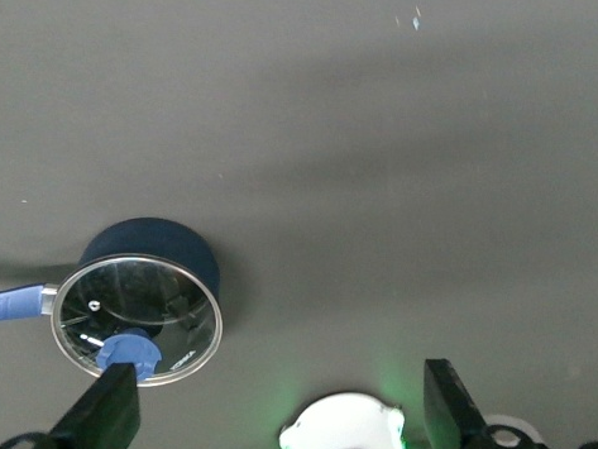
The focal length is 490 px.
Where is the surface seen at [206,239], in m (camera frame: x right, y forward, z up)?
(-0.107, 0.575, -0.017)

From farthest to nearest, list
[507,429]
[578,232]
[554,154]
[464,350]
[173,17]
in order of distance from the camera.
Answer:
[464,350] > [578,232] > [554,154] > [173,17] > [507,429]

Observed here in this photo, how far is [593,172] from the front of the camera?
1.872ft

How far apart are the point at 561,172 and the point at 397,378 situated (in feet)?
1.192

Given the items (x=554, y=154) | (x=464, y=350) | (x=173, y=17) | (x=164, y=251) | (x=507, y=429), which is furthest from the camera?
(x=464, y=350)

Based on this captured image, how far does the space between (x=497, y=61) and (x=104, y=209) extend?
0.450 metres

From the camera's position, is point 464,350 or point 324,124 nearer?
point 324,124

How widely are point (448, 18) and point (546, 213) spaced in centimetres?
27.7

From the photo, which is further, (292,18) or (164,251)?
(164,251)

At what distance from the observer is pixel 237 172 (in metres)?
0.534

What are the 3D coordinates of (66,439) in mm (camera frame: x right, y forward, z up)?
(-54, 117, -50)

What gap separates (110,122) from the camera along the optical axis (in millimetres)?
496

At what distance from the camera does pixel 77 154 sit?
20.09 inches

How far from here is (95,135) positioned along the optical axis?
0.502 meters

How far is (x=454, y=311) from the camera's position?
661mm

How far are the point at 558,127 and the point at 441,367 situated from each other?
0.491m

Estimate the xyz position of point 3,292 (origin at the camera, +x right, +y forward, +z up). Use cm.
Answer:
(-29.9, 50.4, -6.9)

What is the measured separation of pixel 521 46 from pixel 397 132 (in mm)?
152

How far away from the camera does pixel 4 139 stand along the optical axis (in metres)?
0.496

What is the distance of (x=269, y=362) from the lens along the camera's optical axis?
68.0cm

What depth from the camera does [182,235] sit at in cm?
55.2

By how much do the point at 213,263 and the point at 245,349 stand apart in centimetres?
15.2

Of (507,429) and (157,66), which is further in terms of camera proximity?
(157,66)
